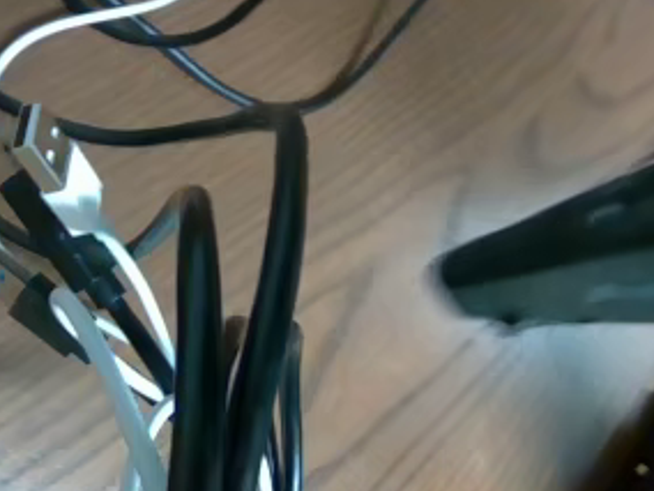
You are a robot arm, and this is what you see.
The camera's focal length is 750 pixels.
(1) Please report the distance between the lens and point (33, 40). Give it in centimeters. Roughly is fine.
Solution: ~23 centimeters
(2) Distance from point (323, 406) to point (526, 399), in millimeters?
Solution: ~145 millimeters
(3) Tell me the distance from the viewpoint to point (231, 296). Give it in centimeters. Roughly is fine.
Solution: ~28 centimeters
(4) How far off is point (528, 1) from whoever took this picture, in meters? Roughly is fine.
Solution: ~0.45 meters
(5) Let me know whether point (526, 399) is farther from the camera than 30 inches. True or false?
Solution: false
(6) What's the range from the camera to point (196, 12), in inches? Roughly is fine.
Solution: ~11 inches
